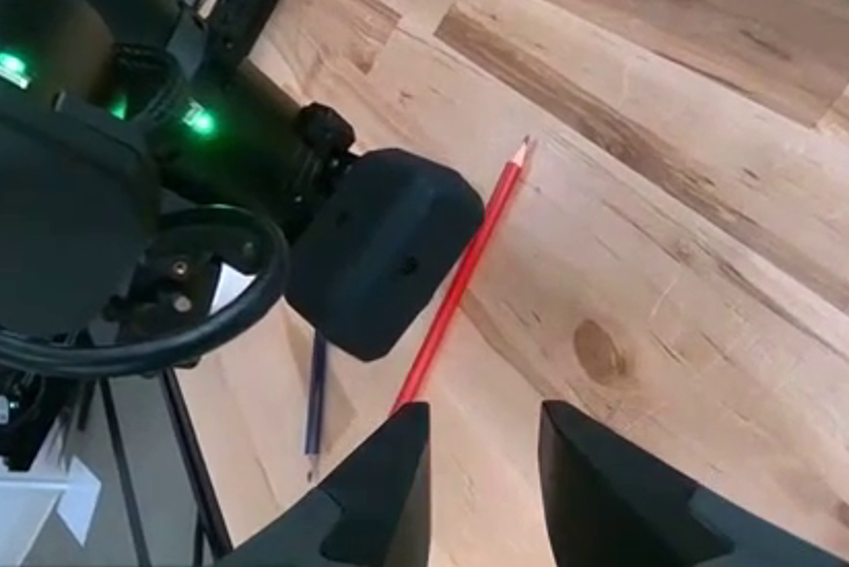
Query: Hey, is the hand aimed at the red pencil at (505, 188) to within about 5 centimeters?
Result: yes
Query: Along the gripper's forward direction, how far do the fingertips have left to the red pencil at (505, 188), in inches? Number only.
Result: 9.1
